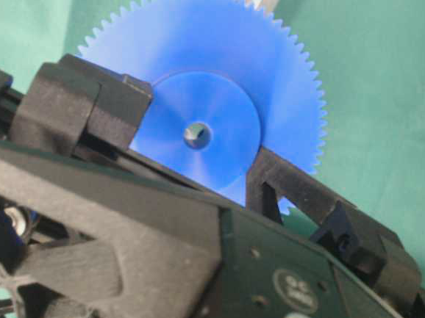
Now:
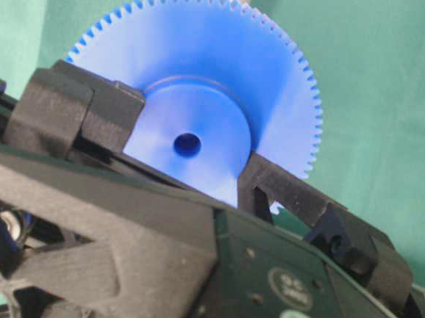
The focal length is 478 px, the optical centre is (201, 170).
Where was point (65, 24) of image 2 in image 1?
[88, 31]
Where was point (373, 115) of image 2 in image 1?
[385, 124]
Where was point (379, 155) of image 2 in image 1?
[390, 162]
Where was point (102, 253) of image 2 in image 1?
moved
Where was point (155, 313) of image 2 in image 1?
moved
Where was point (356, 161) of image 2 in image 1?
[368, 167]
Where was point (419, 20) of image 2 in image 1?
out of view
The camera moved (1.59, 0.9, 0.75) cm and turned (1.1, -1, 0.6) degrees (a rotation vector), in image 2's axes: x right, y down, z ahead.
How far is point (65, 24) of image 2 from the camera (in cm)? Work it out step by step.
In image 1: (88, 31)
Lens distortion: small
Without the rotation = (88, 31) rotated by (-1.1, 1, -0.6) degrees = (96, 43)
Disparity in x = 96 - 65 = 31 px
Pixels from centre = 96 - 201 = -105 px
Depth = (focal length * move right - pixels from centre * move ahead) / disparity = (478 * 1.59 - (-105) * 0.75) / 31 = (760.02 - (-78.75)) / 31 = 838.77 / 31 = 27.1 cm
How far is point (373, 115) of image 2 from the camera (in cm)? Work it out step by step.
In image 1: (385, 124)
Lens distortion: small
Without the rotation = (385, 124) rotated by (-1.1, 1, -0.6) degrees = (394, 131)
Disparity in x = 394 - 373 = 21 px
Pixels from centre = 394 - 201 = 193 px
Depth = (focal length * move right - pixels from centre * move ahead) / disparity = (478 * 1.59 - 193 * 0.75) / 21 = (760.02 - 144.75) / 21 = 615.27 / 21 = 29.3 cm
